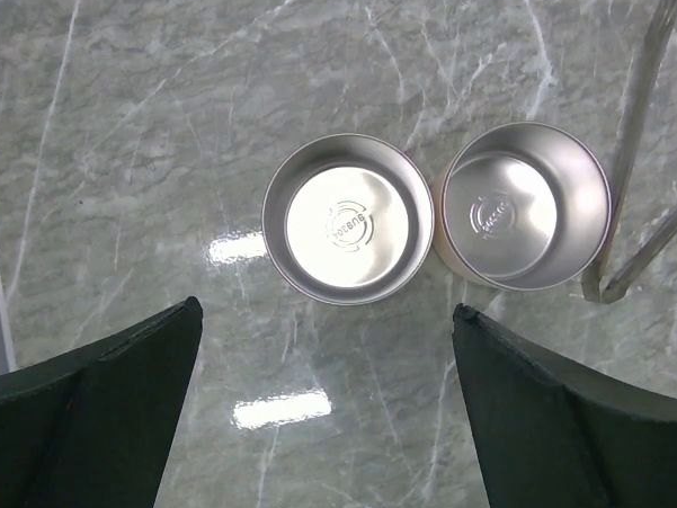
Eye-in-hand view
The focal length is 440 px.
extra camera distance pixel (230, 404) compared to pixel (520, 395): 261 millimeters
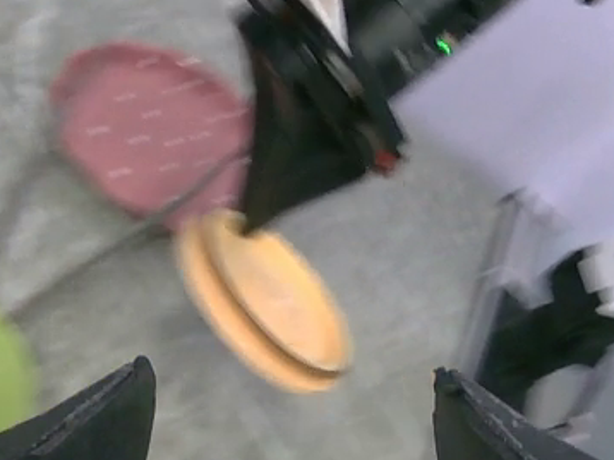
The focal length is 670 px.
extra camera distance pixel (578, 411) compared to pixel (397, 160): 340 millimeters
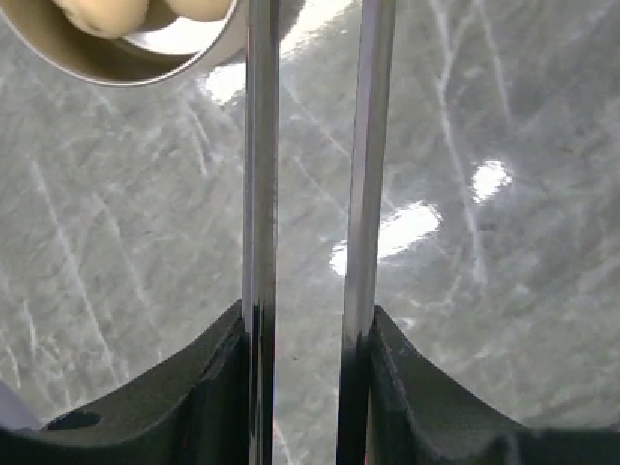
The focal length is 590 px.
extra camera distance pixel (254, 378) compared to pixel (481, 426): 56 millimeters
